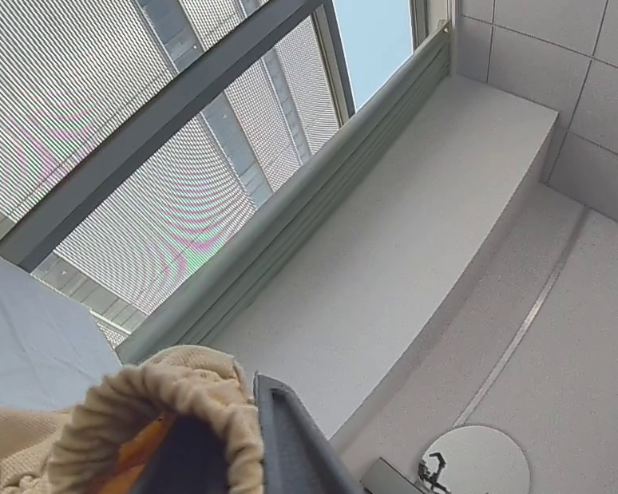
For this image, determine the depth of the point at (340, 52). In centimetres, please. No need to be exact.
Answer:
189 centimetres
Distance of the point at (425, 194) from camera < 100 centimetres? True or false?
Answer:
False
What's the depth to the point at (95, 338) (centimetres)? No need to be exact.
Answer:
128 centimetres
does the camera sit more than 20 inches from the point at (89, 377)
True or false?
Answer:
True
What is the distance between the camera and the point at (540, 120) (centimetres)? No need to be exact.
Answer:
240 centimetres
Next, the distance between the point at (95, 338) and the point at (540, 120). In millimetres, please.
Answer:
2677 millimetres
